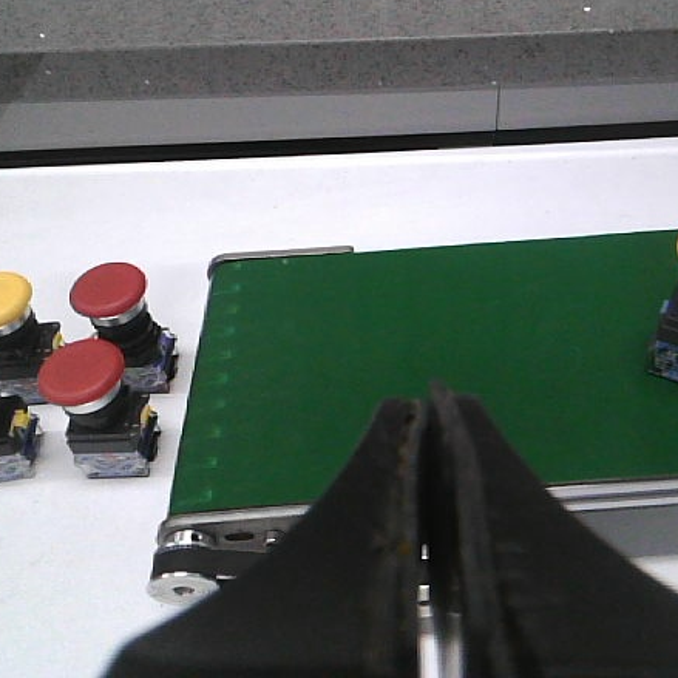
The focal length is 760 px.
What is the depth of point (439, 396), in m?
0.117
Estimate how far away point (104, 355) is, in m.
0.360
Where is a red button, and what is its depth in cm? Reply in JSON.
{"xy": [107, 291], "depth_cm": 39.1}
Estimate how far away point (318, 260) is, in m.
0.413
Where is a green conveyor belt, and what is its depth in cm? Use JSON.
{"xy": [539, 326], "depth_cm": 37.6}
